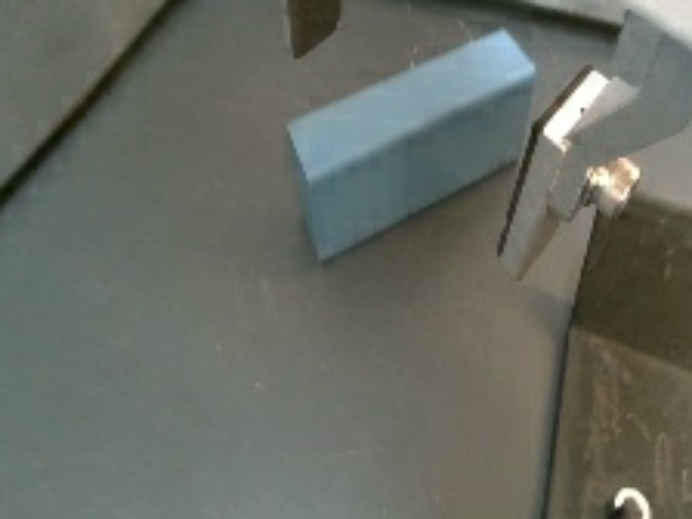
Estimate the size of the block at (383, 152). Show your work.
Real size ≈ 10.0 cm
Opposite edges: (301, 194), (533, 78)
Apparent size = √((533 − 301)² + (194 − 78)²) = 259 px
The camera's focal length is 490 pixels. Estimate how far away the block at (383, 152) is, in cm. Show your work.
Distance = focal length × real size / apparent size = 490 × 10.0 / 259 = 18.9 cm
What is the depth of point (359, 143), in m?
0.179
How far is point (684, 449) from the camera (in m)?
0.153
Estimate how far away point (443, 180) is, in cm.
20.5
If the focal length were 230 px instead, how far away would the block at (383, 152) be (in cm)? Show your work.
Distance = focal length × real size / apparent size = 230 × 10.0 / 259 = 8.9 cm
